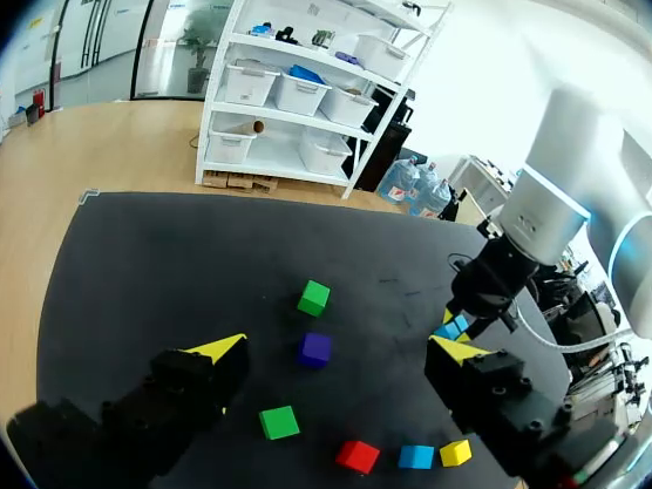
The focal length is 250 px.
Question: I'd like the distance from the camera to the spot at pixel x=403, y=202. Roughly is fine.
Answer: Approx. 2296mm

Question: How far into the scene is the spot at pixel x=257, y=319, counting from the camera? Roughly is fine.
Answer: Approx. 281mm

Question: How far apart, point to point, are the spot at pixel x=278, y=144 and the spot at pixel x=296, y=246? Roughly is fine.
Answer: Approx. 1689mm

